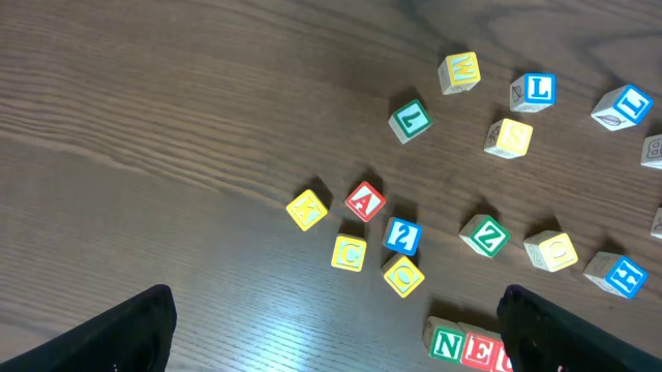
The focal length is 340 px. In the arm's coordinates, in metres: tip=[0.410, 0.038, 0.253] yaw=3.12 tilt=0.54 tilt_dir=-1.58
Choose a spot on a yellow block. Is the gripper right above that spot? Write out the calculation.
Yellow block: pixel (350, 246)
Spot straight below the gripper: (333, 239)
Offset right in the image ≈ 0.016 m
Offset up in the image ≈ -0.004 m
Image right, in the arm's axes = (cos(yaw), sin(yaw)) = (cos(3.12), sin(3.12)) = (-1.000, 0.022)
Image up, in the arm's axes = (-sin(yaw), cos(yaw)) = (-0.022, -1.000)
Move = offset right × image right + offset up × image up = 0.016 × (-1.000, 0.022) + (-0.004) × (-0.022, -1.000) = (-0.016, 0.004) m
New position = tip + move = (0.410, 0.038) + (-0.016, 0.004) = (0.394, 0.042) m
Length of the move = √((-0.016)² + 0.004²) = 0.016 m
Lined up (within 0.02 m)? 0.016 < 0.02, so yes
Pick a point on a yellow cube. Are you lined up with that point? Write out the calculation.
Yellow cube: pixel (306, 210)
Spot straight below the gripper: (333, 239)
Offset right in the image ≈ -0.026 m
Offset up in the image ≈ 0.030 m
Image right, in the arm's axes = (cos(yaw), sin(yaw)) = (cos(3.12), sin(3.12)) = (-1.000, 0.022)
Image up, in the arm's axes = (-sin(yaw), cos(yaw)) = (-0.022, -1.000)
Move = offset right × image right + offset up × image up = -0.026 × (-1.000, 0.022) + 0.030 × (-0.022, -1.000) = (0.025, -0.031) m
New position = tip + move = (0.410, 0.038) + (0.025, -0.031) = (0.435, 0.007) m
Length of the move = √(0.025² + (-0.031)²) = 0.040 m
Lined up (within 0.02 m)? 0.040 ≥ 0.02, so no
